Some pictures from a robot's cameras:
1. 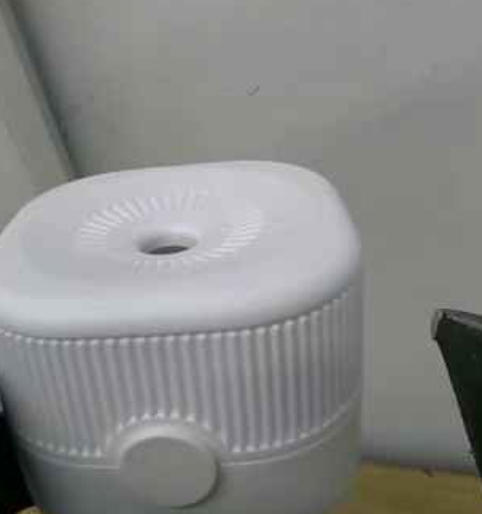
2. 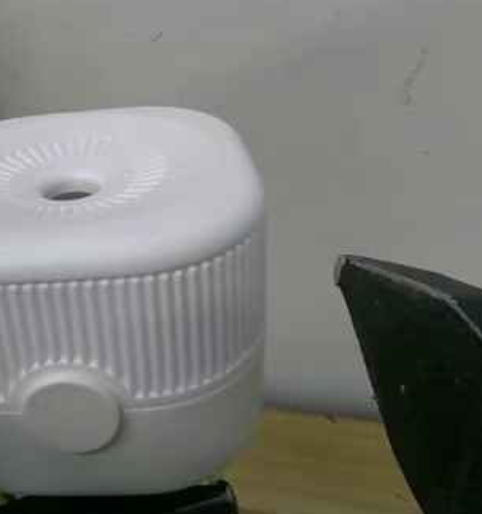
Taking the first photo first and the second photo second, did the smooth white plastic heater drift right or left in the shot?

left

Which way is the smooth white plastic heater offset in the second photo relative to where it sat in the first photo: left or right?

left

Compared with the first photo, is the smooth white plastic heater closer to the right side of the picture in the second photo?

no

